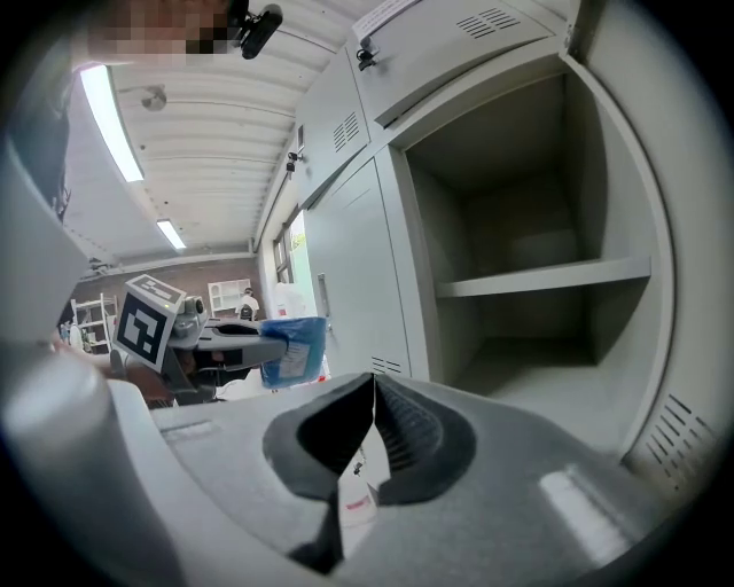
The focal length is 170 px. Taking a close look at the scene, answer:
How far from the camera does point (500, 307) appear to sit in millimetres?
458

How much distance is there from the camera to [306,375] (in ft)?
0.749

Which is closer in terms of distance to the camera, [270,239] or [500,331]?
[500,331]

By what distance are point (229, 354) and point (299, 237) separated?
2759 millimetres

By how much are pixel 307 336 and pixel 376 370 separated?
0.481 feet

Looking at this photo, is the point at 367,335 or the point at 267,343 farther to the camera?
the point at 367,335

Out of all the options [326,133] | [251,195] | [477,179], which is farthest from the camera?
[251,195]

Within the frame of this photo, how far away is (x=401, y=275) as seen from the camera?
22.4cm

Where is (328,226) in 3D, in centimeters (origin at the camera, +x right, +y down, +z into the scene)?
(-8.7, -13.6, 34.7)

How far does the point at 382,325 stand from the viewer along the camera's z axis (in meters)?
0.265

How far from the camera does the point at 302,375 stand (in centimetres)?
22.5

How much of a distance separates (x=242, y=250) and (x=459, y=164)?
4749 mm

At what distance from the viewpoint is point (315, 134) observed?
0.325m

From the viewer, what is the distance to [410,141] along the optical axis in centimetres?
19.5

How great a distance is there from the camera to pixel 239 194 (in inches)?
81.22

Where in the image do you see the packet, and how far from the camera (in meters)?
(295, 345), 0.209 meters

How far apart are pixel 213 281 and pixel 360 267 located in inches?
192.25

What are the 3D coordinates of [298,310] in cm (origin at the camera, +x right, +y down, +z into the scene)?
(-64.0, 17.3, 148.8)
